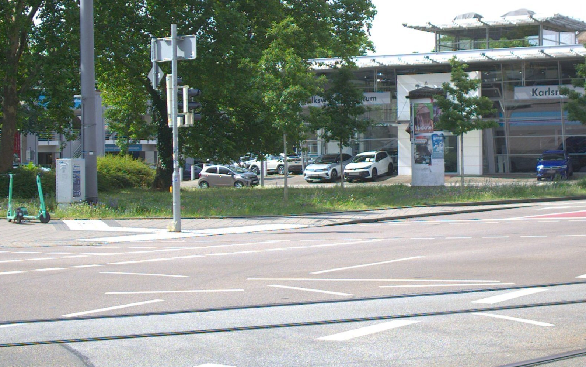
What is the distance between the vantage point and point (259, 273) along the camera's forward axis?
1626 centimetres

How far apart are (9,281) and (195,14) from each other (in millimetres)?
35580

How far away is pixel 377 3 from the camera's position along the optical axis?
54.0 metres

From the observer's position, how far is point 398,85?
79.5 meters

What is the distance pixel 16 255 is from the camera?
2116 cm

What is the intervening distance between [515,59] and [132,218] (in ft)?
154

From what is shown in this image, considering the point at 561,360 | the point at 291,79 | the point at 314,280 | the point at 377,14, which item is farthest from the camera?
the point at 377,14

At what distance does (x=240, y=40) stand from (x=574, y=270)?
3388 centimetres

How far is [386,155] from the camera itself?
3050 inches

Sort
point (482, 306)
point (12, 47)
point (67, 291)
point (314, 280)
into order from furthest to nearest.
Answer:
point (12, 47), point (314, 280), point (67, 291), point (482, 306)

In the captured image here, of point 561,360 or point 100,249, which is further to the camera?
point 100,249

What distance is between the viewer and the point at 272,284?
1486 cm

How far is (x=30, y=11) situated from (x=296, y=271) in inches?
1378

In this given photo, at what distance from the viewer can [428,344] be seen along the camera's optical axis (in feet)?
33.3

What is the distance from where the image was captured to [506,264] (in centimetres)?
1676

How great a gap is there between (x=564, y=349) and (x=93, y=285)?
6826 mm

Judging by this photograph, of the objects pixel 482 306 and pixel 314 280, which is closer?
pixel 482 306

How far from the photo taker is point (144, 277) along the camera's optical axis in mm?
15949

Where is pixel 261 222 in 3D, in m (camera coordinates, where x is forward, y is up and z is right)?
(30.75, -0.94, -0.75)

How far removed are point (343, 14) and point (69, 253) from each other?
32.6 meters

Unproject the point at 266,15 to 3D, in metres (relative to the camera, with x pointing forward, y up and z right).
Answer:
(52.43, 6.94, -1.11)

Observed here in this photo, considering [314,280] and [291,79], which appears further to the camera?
[291,79]

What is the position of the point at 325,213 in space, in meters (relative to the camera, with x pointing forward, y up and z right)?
(33.40, -0.78, 0.87)
